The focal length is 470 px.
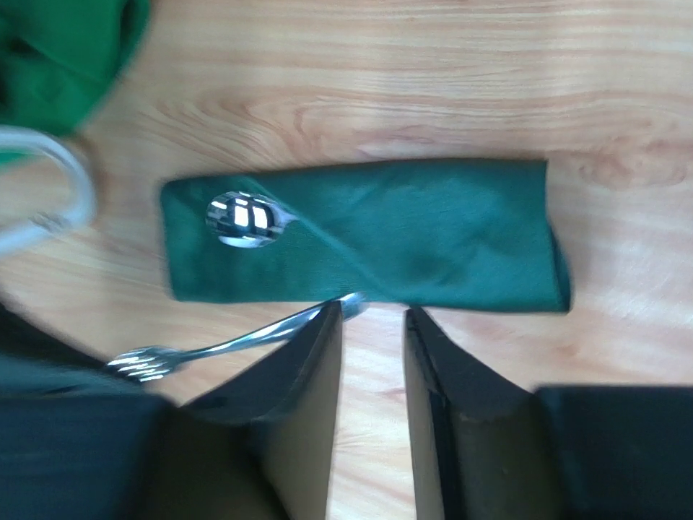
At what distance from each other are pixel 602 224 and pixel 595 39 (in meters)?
0.090

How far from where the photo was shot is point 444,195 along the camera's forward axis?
0.247 meters

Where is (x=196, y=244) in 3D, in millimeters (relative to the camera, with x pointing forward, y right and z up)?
(327, -103, 11)

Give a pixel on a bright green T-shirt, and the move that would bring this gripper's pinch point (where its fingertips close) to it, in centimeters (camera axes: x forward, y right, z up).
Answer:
[14,66], offset (22.5, -26.6, 16.8)

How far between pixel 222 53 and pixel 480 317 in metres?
0.234

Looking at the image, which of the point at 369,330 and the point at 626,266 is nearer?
the point at 626,266

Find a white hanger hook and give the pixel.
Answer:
(84, 189)

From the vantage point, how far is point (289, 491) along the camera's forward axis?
6.9 cm

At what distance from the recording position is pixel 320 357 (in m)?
0.100

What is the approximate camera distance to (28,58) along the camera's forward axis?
364 millimetres

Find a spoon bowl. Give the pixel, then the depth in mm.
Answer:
(242, 217), 303 mm

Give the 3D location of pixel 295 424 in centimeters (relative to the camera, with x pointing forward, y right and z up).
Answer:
(7.2, -0.8, -2.5)

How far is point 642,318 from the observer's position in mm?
233

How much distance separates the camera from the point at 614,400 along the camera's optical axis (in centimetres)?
3.2

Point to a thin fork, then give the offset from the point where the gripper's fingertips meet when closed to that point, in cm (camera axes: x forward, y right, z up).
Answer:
(242, 341), offset (20.0, -8.4, -4.4)

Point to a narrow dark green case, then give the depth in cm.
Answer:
(405, 232), 26.1 cm

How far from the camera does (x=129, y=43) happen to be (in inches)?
12.97

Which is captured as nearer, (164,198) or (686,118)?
(686,118)

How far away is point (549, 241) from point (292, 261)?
155mm

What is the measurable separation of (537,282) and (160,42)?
292 millimetres

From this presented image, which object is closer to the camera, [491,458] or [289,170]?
[491,458]

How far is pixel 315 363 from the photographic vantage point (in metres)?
0.096
